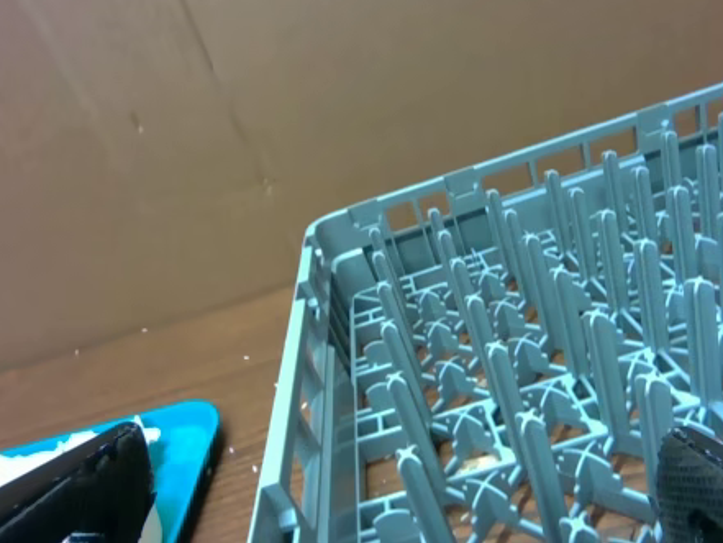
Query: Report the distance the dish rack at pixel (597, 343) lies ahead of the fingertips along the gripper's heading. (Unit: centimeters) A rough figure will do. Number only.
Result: 16
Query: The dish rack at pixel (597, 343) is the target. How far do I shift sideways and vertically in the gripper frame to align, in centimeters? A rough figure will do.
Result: 10 right; 8 down
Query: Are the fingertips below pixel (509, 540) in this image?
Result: no
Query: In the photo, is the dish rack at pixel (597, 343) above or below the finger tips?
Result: above
